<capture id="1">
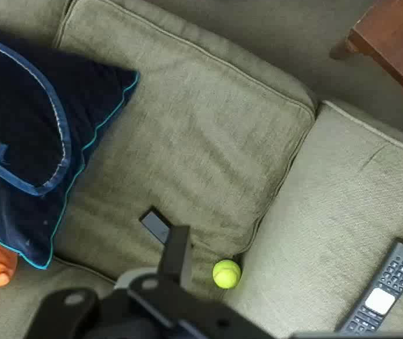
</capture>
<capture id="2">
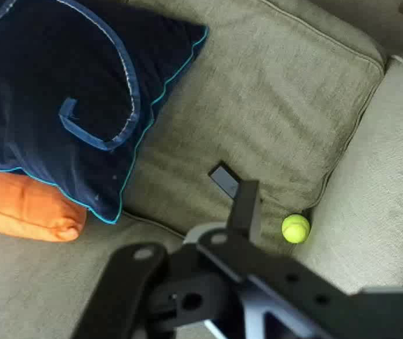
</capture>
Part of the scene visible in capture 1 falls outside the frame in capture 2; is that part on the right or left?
right

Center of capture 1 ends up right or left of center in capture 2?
right

